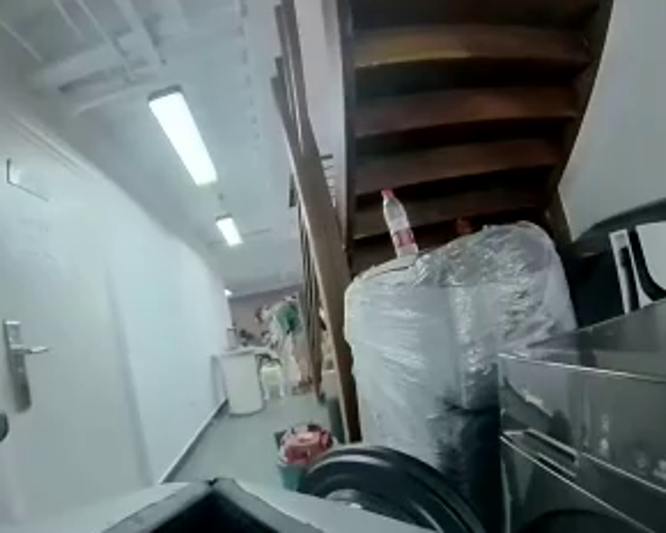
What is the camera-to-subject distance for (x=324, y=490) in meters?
0.64

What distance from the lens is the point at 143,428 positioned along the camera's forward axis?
1670 millimetres

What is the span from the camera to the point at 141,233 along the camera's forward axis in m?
2.40

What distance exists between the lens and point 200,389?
10.343 feet

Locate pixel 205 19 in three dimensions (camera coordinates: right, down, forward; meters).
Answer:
(-0.525, -1.232, 1.472)

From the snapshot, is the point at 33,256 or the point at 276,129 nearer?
the point at 33,256

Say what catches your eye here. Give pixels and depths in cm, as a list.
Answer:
- open door [63, 315]: 117.5 cm

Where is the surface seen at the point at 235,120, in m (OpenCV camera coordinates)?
(-0.702, -1.164, 2.598)

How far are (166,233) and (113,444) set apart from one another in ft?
7.36

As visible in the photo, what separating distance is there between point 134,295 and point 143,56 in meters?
1.45

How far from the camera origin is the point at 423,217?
6.052ft

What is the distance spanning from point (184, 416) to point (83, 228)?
174.0cm

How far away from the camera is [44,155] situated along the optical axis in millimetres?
1263

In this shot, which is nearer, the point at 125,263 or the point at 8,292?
the point at 8,292

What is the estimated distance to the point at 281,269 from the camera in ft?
15.08

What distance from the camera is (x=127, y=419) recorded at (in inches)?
59.85

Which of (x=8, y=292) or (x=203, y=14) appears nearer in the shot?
(x=8, y=292)

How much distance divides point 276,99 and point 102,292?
1.48m
